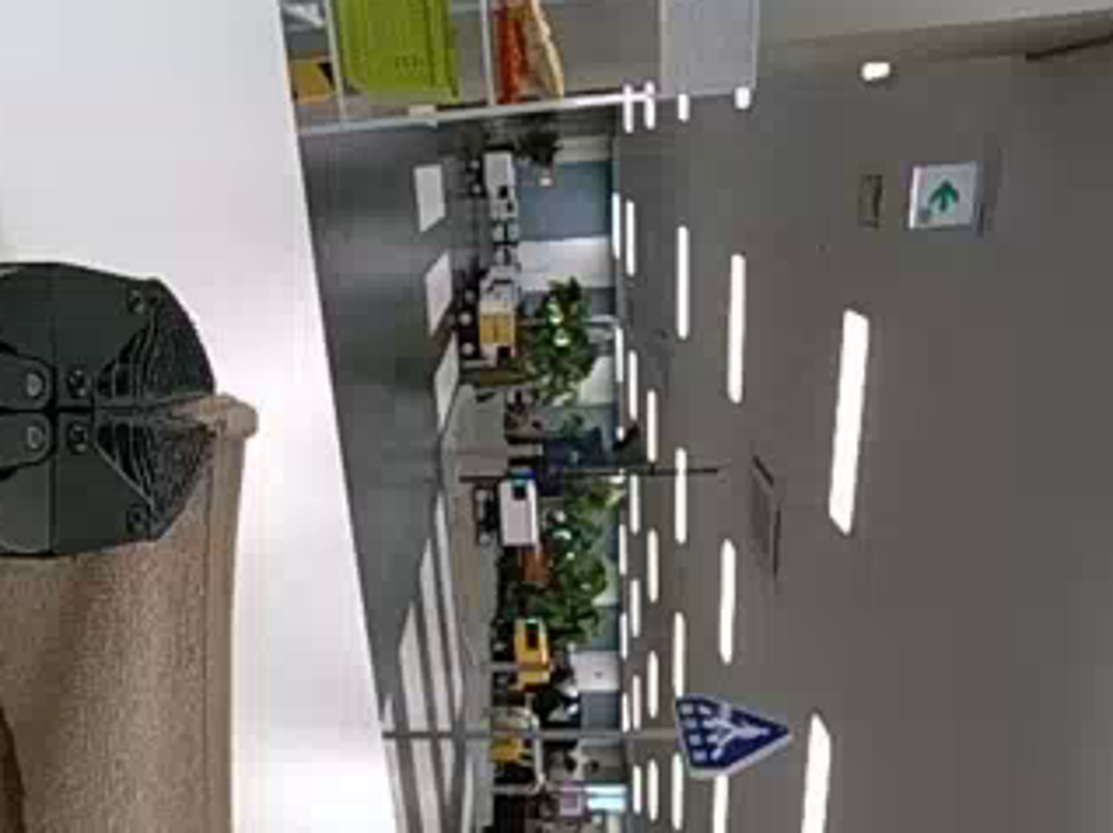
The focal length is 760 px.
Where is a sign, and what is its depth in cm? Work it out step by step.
Pixel: (729, 736)
Edges: (680, 738), (789, 738)
Span in the image = 789 − 680 = 109 px
True span ≈ 47.8 cm
Distance from the camera = focal length × true span / span in the image = 760 × 47.8 / 109 = 333.3 cm
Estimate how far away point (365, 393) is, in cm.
436.0
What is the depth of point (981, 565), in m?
3.040
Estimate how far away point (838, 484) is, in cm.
436.8
